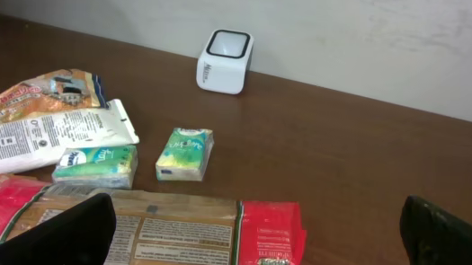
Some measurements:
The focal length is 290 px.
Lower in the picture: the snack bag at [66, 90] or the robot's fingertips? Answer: The robot's fingertips.
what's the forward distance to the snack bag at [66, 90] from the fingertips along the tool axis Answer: Around 0.274 meters.
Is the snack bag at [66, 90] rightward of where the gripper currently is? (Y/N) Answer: N.
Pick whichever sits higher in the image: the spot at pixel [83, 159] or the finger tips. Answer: The spot at pixel [83, 159].
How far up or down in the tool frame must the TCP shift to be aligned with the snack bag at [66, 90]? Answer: Down 0.069 meters.
